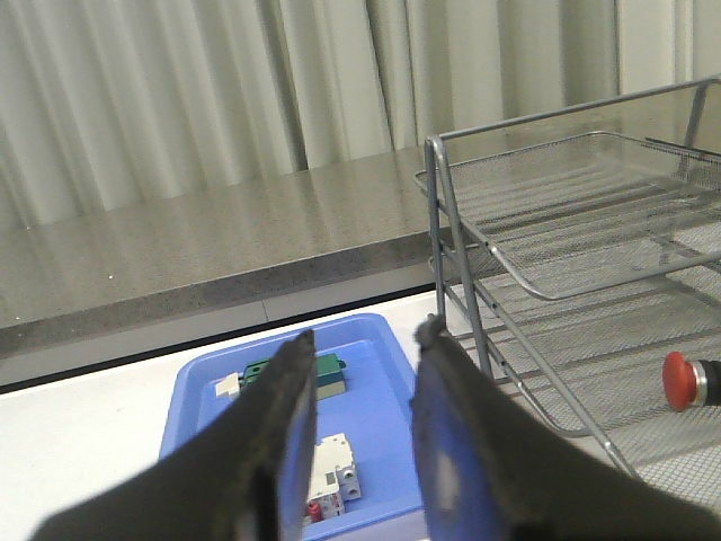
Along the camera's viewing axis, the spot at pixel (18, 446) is 63 centimeters out.
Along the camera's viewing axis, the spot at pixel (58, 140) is 124 centimeters out.
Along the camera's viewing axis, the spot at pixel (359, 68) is 126 centimeters out.
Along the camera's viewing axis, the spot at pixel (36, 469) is 59 centimeters out.
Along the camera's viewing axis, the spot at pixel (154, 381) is 71 centimeters out.
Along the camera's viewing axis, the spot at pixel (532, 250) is 52 centimeters out.
